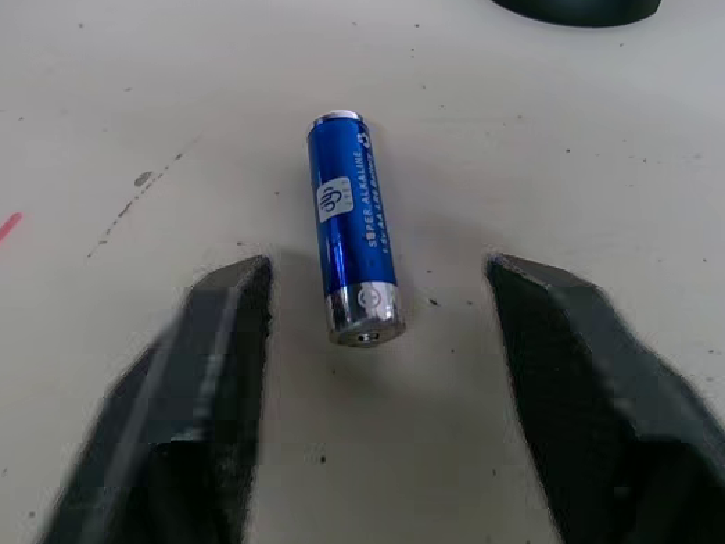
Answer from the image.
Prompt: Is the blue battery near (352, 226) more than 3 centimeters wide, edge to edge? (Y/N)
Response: N

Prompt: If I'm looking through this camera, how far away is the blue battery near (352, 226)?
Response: around 10.3 centimeters

